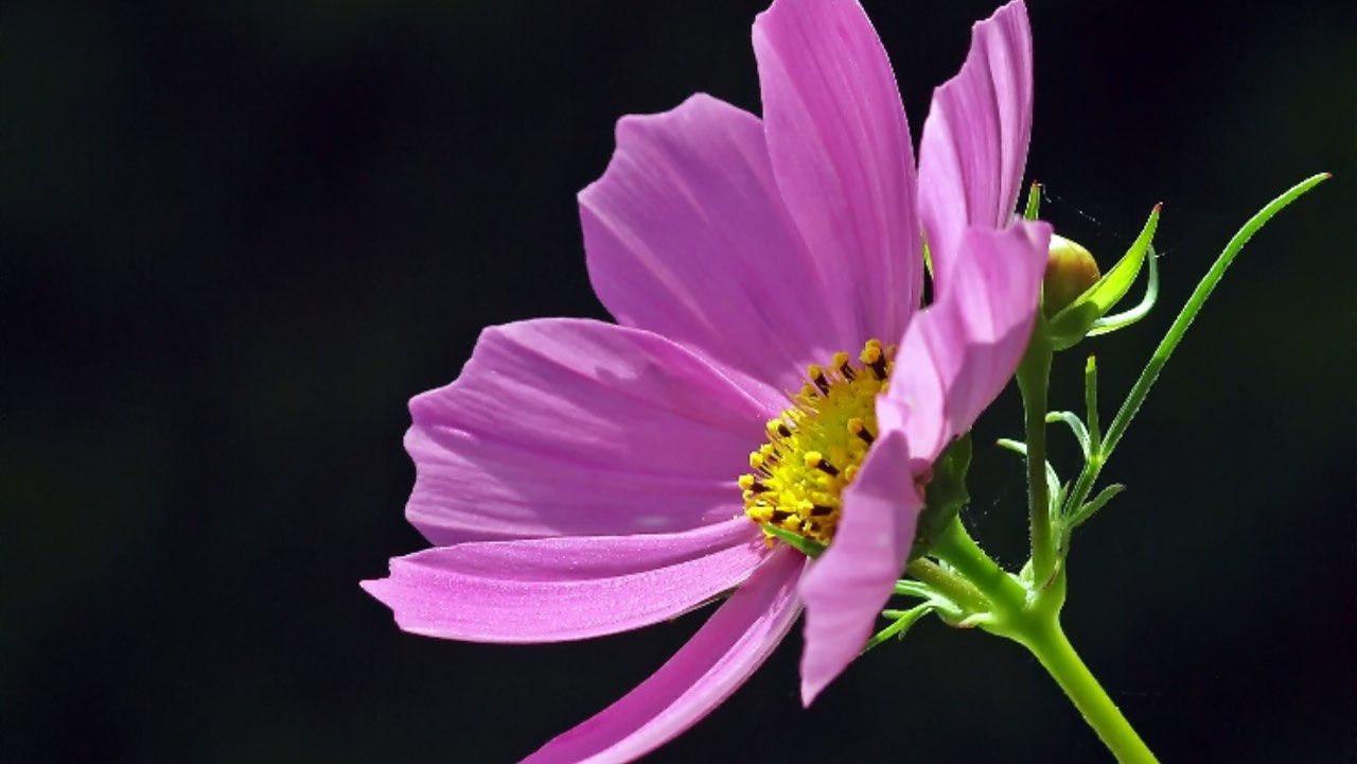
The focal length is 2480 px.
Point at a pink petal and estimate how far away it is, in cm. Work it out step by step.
Location: (566, 584)
Opposite edges: (368, 591), (767, 554)
Apparent size = √((767 - 368)² + (591 - 554)²) = 401 px
Physical size ≈ 2.7 cm
Distance from the camera = focal length · physical size / apparent size = 2480 · 2.7 / 401 = 16.7 cm
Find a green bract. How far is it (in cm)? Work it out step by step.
Location: (1103, 291)
Opposite edges: (1055, 348), (1159, 206)
Apparent size = √((1159 - 1055)² + (348 - 206)²) = 176 px
Physical size ≈ 1.1 cm
Distance from the camera = focal length · physical size / apparent size = 2480 · 1.1 / 176 = 15.5 cm
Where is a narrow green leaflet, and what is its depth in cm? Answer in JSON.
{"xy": [1134, 312], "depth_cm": 15.2}
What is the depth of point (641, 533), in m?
0.18
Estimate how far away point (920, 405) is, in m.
0.13
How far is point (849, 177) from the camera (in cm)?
16.2
